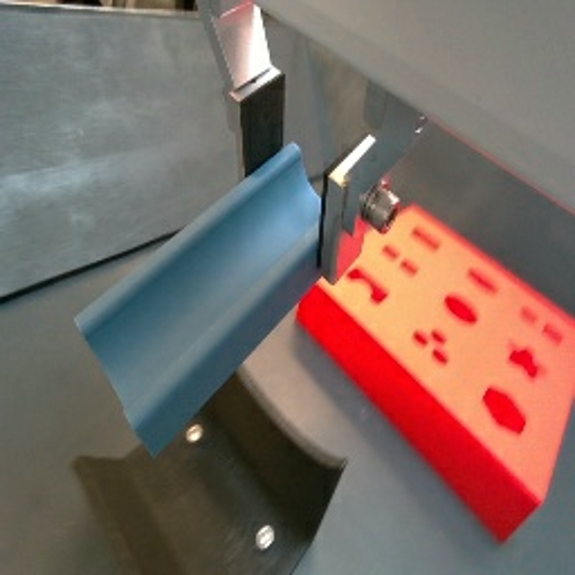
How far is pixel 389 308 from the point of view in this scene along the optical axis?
0.337m

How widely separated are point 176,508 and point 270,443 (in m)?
0.070

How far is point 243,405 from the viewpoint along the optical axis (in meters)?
0.248

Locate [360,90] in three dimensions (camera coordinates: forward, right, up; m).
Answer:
(0.590, 0.134, 0.249)

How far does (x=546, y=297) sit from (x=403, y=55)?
20.94 inches

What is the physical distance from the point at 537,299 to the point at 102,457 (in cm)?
46.5

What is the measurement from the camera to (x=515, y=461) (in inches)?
10.07

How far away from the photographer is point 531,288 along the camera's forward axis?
48.1 cm

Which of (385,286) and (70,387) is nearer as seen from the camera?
(70,387)

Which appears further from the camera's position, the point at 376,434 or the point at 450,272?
the point at 450,272

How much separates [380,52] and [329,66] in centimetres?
61.1

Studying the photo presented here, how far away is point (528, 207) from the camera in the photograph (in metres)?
0.472

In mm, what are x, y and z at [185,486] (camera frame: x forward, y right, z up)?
(240, -66, -103)

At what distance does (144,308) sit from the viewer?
0.110m

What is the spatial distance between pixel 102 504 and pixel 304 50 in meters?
0.611

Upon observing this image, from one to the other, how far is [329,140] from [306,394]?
421 mm

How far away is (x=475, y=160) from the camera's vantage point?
503 mm

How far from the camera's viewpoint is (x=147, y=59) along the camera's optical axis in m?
0.425

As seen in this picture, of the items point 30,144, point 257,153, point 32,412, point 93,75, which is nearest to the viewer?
point 257,153

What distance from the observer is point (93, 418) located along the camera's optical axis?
10.36 inches

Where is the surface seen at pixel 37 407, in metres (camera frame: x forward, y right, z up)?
(0.259, -0.182, -0.068)

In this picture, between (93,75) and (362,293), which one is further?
(93,75)

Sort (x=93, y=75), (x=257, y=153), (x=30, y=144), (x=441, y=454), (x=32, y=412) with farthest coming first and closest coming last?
1. (x=93, y=75)
2. (x=30, y=144)
3. (x=441, y=454)
4. (x=32, y=412)
5. (x=257, y=153)
